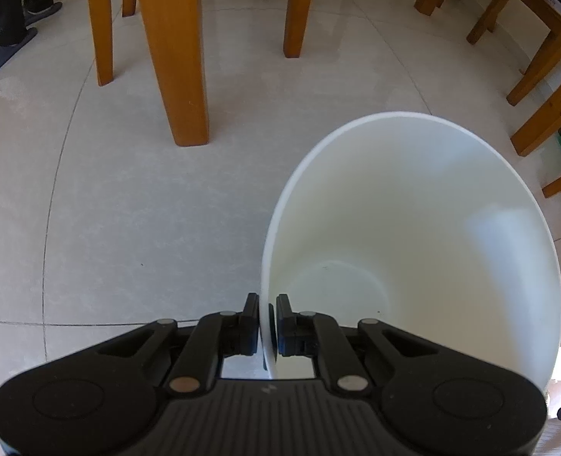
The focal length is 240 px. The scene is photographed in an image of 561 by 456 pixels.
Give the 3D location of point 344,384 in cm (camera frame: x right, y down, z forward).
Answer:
(1.6, 3.8, 4.8)

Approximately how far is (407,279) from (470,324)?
0.09 m

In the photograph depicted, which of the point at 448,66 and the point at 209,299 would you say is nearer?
the point at 209,299

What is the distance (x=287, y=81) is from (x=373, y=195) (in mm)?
356

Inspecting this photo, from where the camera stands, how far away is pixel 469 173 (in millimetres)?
146

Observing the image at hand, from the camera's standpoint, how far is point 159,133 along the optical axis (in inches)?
13.93

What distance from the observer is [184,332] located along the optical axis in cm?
7.8

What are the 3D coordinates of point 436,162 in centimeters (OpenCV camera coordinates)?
(12.1, -5.1, 15.3)

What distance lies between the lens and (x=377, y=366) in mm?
61

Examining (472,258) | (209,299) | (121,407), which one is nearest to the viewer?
(121,407)

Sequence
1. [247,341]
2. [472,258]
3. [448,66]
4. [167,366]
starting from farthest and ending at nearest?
[448,66] > [472,258] > [247,341] > [167,366]

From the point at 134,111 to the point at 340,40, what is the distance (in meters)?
0.55

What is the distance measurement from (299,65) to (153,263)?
480mm

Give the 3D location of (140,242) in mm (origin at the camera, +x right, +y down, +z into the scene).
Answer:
(-199, 20, 303)

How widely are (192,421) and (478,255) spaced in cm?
24.5

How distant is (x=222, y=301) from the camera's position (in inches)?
11.70

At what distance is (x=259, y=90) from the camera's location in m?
0.40

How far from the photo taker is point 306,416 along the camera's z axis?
0.04 m

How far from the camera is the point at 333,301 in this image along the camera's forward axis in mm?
252

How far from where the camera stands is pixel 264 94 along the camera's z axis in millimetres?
401

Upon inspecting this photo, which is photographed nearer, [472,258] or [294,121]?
[472,258]

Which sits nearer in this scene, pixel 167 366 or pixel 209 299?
pixel 167 366

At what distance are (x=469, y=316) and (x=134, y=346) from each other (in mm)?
262
